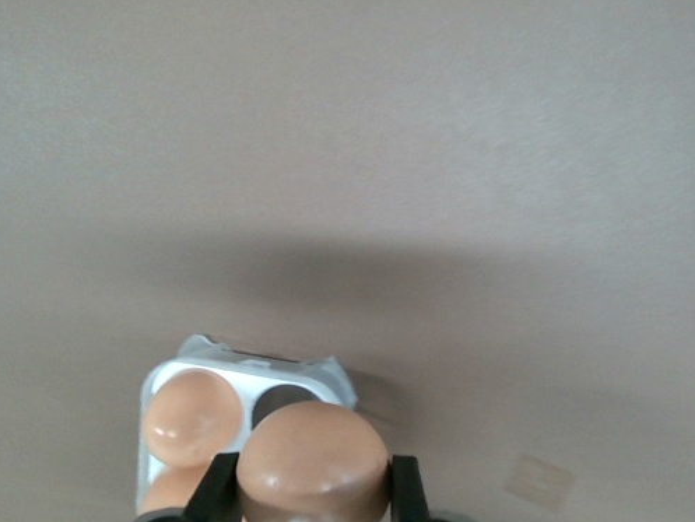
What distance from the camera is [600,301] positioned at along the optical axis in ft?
0.829

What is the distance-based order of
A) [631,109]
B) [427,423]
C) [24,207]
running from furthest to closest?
[24,207] > [427,423] > [631,109]

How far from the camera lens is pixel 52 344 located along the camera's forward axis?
0.307m

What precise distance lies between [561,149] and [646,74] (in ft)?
0.155

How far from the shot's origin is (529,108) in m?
0.251

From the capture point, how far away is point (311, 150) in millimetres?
271

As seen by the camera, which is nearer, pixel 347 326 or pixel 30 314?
pixel 347 326

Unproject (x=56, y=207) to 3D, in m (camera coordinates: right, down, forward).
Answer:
(-0.159, -0.029, 0.298)

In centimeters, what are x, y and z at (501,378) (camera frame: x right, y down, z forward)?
(7.6, 5.8, 26.4)

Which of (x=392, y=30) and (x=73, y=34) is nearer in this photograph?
(x=392, y=30)

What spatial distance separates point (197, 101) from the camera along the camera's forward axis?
10.98 inches

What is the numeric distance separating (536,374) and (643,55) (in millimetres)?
153

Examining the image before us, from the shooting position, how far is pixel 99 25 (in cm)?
28.5

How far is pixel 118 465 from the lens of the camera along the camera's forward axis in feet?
1.008

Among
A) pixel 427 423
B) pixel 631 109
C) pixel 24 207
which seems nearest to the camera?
pixel 631 109

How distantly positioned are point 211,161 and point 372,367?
13.4 cm

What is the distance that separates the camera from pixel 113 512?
311 millimetres

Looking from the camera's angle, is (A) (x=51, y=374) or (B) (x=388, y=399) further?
(A) (x=51, y=374)

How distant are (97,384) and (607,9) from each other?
32.1 cm

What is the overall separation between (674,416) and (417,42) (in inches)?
8.48

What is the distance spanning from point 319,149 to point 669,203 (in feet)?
0.540

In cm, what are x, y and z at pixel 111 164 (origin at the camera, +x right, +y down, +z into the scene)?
(-12.5, -5.1, 29.0)

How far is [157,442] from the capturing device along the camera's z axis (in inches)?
9.20
